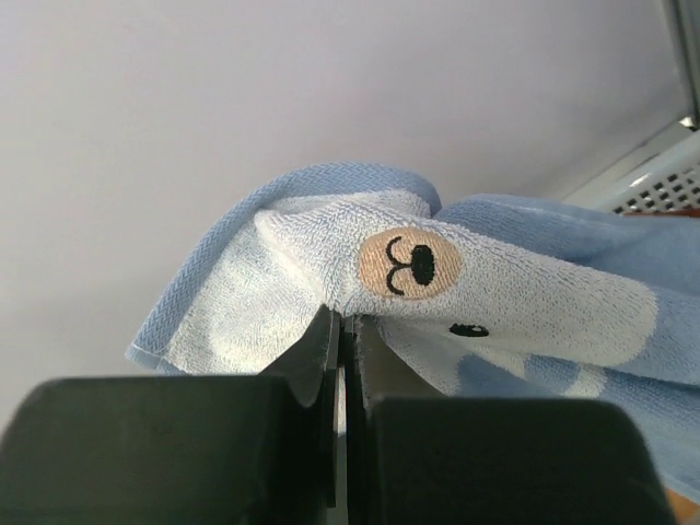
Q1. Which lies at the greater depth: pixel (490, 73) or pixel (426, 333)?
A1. pixel (490, 73)

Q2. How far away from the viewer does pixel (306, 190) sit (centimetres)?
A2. 16.1 cm

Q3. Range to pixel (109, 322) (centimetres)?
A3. 43.7 cm

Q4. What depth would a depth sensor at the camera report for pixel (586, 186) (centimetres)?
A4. 38.5 cm

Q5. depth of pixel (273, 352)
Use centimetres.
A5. 16.1 cm

